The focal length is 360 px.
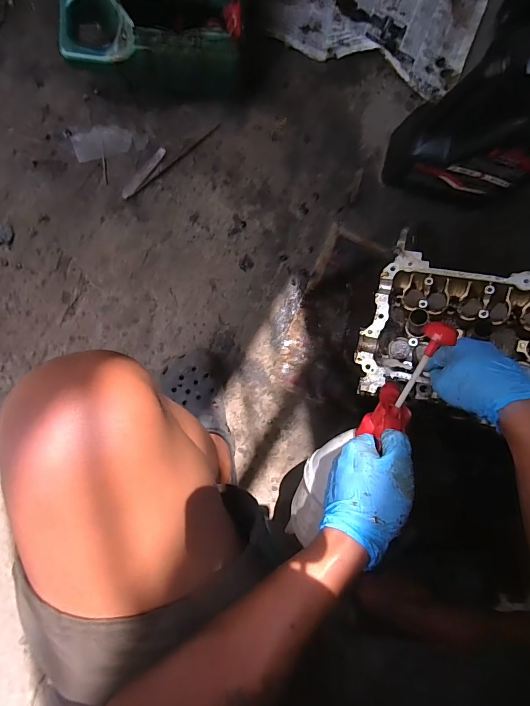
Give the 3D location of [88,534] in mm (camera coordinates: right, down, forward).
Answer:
(-94, 97, 194)

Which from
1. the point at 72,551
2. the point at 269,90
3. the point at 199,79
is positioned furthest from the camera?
the point at 269,90

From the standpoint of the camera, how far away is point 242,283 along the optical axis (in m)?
0.645

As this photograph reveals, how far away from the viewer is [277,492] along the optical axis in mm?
665

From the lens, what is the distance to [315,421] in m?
0.674

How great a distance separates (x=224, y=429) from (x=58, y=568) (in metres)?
0.374

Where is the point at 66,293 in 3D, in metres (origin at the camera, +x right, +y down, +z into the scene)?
(-0.329, -0.099, 0.604)

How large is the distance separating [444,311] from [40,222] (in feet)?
2.225

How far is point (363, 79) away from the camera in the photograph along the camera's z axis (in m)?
0.671

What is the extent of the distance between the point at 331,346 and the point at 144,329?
0.333 metres

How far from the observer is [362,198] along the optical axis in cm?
67.7

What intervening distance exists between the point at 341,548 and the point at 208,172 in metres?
0.607

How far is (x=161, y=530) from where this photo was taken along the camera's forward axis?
0.218 meters

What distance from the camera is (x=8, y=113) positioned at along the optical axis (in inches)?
23.45

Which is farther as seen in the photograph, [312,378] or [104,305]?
[312,378]

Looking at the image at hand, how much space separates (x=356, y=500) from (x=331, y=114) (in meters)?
0.666

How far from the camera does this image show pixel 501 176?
57.3 centimetres

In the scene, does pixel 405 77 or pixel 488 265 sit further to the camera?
pixel 488 265

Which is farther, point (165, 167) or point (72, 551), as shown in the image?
point (165, 167)

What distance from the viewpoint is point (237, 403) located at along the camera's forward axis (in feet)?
2.129

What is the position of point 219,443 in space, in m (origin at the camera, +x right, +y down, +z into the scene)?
(-0.070, 0.139, 0.561)

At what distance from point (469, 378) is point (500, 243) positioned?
49.4 centimetres

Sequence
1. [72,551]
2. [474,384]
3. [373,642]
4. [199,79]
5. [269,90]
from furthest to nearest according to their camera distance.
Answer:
[269,90]
[199,79]
[373,642]
[474,384]
[72,551]
